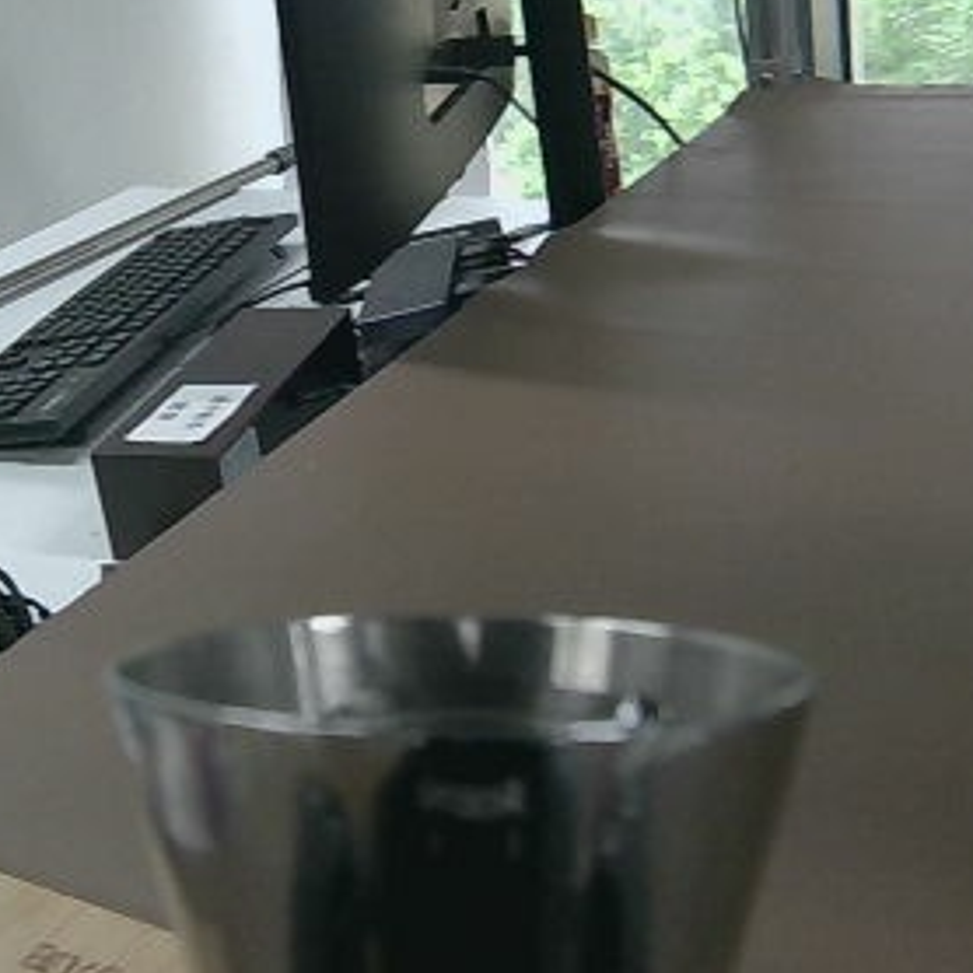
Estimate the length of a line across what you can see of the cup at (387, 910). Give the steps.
True span ≈ 4.5 cm
Edge pixels: (176, 910), (743, 910)
Apparent span = 743 - 176 = 567 px
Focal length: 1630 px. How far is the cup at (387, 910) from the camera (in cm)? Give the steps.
Distance = focal length × true span / apparent span = 1630 × 4.5 / 567 = 12.9 cm
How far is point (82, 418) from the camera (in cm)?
109.4
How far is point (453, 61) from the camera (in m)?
1.066
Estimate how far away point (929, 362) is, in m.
0.768
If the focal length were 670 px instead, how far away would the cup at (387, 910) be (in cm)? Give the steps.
Distance = focal length × true span / apparent span = 670 × 4.5 / 567 = 5.3 cm
